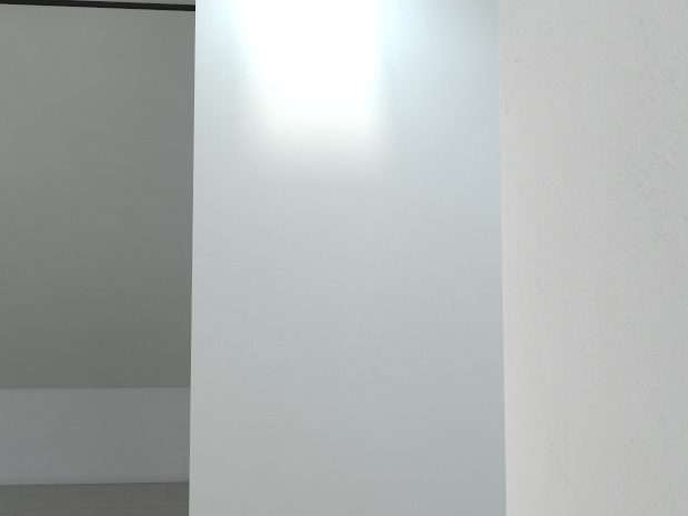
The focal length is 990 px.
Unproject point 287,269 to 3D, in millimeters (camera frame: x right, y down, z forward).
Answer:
(-275, 57, 4816)

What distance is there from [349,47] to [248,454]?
2.05m

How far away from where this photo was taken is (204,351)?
4.73 m

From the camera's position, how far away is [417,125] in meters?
4.96

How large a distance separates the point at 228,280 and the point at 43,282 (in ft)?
13.3

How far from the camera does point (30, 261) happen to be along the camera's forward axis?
26.6ft

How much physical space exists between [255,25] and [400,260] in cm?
137

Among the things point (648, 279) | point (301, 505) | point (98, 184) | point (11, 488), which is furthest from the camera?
point (11, 488)

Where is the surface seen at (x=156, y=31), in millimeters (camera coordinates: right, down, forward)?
(-1234, -1492, 6462)

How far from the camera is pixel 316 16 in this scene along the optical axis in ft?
16.1

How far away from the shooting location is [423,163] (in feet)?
16.2

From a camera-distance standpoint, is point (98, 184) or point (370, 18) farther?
point (98, 184)

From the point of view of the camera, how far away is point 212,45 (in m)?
4.83

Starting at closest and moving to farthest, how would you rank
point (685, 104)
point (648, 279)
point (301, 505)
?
1. point (685, 104)
2. point (648, 279)
3. point (301, 505)

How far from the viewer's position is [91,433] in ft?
31.3

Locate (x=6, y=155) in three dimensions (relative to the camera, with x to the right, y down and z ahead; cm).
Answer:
(-248, -75, 718)

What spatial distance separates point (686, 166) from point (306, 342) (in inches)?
142

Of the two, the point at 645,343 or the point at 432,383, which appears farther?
the point at 432,383

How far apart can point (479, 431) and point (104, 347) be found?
16.7 feet

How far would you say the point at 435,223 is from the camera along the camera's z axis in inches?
194

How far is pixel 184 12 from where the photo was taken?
6368 millimetres

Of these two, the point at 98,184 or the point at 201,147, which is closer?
the point at 201,147

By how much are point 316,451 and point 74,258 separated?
405 centimetres
